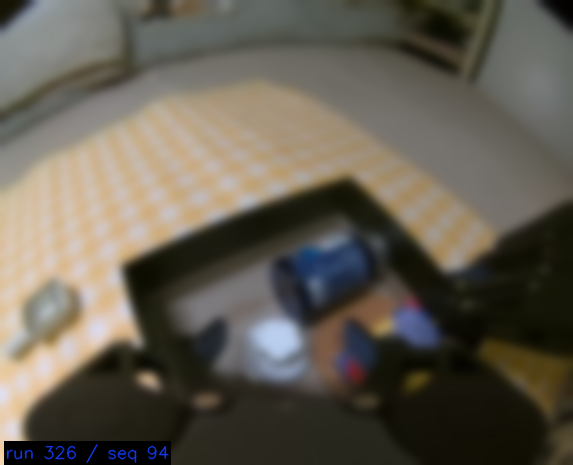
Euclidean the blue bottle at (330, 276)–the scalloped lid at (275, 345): 6.6 cm
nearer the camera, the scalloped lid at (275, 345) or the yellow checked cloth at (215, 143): The scalloped lid
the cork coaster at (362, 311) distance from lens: 23.2 cm
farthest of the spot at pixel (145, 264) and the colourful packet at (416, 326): The colourful packet at (416, 326)
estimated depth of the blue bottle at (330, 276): 19.8 cm
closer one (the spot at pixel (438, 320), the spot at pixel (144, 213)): The spot at pixel (438, 320)
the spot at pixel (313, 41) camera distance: 86.5 cm
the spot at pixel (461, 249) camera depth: 29.6 cm
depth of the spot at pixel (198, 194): 30.5 cm
